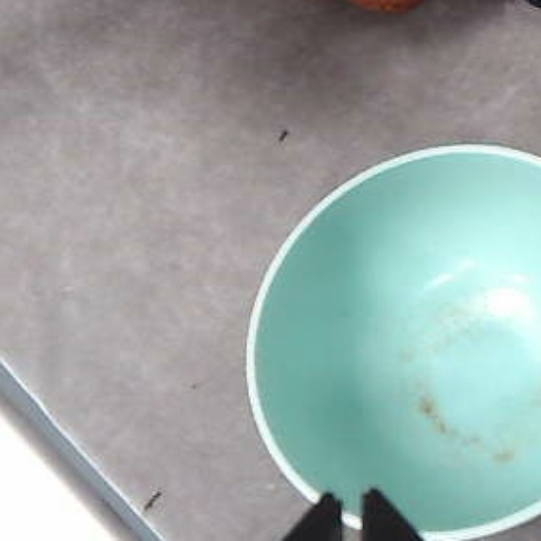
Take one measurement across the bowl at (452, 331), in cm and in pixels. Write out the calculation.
True span ≈ 12.0 cm
Edges: (450, 147), (450, 540)
Apparent span = 540 − 147 = 393 px
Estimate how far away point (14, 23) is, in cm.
45.0
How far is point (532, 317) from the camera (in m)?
0.294
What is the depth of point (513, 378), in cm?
29.0
